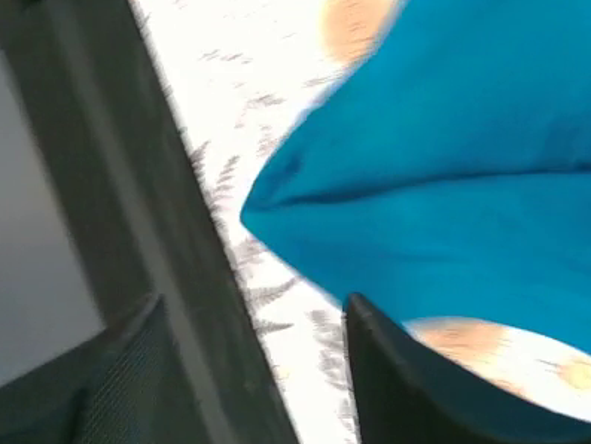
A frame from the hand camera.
Weighing the spot at <331, 264> against the spot at <207, 370> for camera distance, the nearer is the spot at <331, 264>.
From where the picture was taken, the spot at <487, 228> is about 25.7 centimetres away.
In this image, the depth of the spot at <579, 330> is roughly 24.8 centimetres.
Between the spot at <136, 179> and the spot at <410, 410>, the one that comes first in depth is the spot at <410, 410>.
Along the camera's viewing axis, the spot at <541, 200> is 24.5 centimetres out.
Between the spot at <331, 264> and the spot at <579, 330>, the distance is 11.3 centimetres.
The segment joining the spot at <541, 200> and the spot at <207, 370> has a length of 21.2 centimetres.
